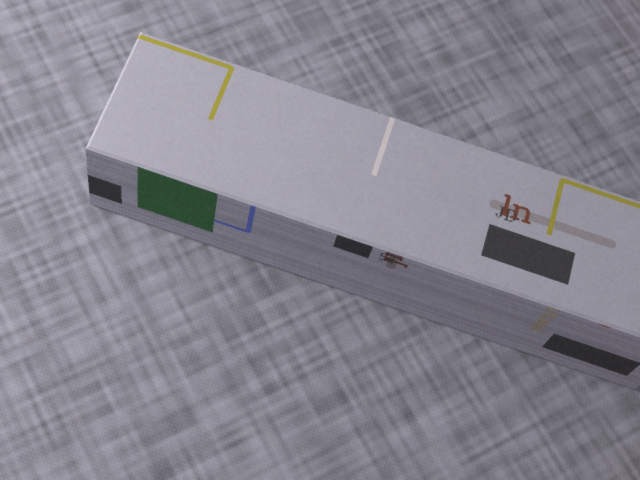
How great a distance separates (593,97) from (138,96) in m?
0.17

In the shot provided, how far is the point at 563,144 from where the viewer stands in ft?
1.36

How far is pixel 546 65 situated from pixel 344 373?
0.471ft

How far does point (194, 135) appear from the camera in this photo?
0.35 metres

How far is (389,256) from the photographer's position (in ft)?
1.14

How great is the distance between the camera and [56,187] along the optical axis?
37.8cm

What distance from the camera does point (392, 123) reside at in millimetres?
362

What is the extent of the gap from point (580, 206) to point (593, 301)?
32 millimetres

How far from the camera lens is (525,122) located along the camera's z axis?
41.5 cm

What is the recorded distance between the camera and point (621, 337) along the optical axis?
347 mm

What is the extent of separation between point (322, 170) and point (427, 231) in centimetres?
3.6

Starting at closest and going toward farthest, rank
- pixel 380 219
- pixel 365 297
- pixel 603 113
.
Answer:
pixel 380 219, pixel 365 297, pixel 603 113

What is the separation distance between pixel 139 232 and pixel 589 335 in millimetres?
145

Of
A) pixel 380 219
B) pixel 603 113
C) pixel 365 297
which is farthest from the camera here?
pixel 603 113

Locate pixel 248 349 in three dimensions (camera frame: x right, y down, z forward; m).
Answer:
(-0.022, 0.034, 0.364)

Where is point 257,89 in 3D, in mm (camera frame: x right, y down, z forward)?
(-19, -46, 361)

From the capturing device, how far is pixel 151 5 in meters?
0.41

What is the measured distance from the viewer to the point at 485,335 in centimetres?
37.4

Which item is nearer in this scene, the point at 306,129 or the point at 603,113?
the point at 306,129

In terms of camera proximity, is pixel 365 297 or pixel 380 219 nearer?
pixel 380 219

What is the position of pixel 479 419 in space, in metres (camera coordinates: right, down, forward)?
(0.050, 0.056, 0.365)

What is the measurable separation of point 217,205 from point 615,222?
0.12 m

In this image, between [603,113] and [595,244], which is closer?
[595,244]
